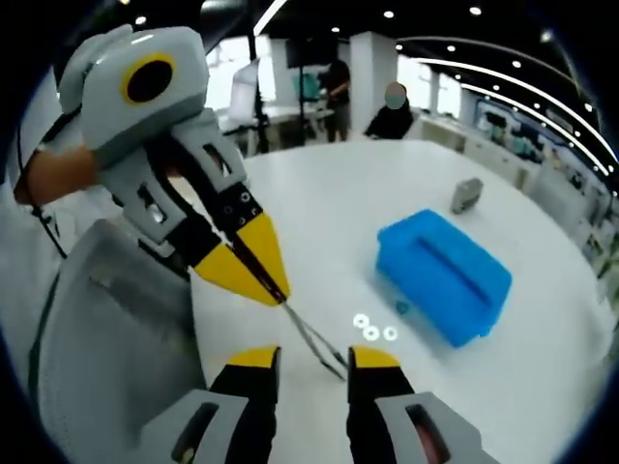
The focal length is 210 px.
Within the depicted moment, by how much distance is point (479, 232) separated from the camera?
31.9 cm

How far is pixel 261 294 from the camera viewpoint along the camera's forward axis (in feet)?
0.34

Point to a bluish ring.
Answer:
(402,307)

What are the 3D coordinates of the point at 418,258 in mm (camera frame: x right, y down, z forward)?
(155, 16, 272)

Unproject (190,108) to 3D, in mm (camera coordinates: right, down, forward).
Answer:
(-69, -79, 82)

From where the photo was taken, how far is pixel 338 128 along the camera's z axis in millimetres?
2172

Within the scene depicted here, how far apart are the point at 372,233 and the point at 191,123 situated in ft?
0.95

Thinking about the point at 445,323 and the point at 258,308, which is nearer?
the point at 445,323

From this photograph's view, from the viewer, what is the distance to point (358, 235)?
317 mm

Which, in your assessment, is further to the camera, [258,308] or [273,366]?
[258,308]

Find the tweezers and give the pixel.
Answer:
(314,344)

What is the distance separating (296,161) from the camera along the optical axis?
0.57 meters

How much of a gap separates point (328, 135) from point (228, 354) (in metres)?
2.54

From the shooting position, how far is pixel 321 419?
0.446ft

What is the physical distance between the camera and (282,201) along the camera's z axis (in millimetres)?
401

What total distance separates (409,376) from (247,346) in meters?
0.17

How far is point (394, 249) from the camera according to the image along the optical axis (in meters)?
0.22

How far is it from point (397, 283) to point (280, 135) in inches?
112.68
